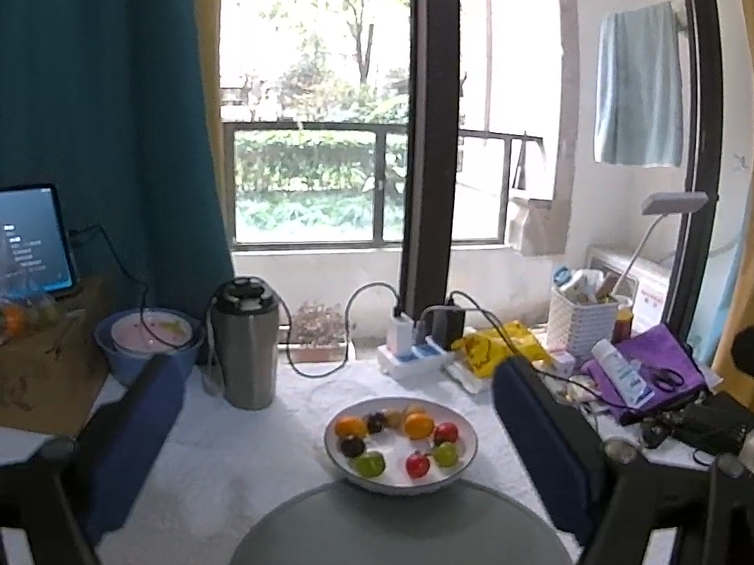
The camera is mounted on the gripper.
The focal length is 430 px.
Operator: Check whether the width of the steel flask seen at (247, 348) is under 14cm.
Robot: Yep.
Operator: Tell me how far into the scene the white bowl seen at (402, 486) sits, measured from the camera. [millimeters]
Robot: Approximately 409mm.
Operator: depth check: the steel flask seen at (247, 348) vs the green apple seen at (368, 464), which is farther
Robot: The more distant is the steel flask.
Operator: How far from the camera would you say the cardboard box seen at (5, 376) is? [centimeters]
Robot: Roughly 39.4cm.
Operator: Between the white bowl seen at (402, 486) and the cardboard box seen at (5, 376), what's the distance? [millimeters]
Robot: Roughly 480mm in a straight line.
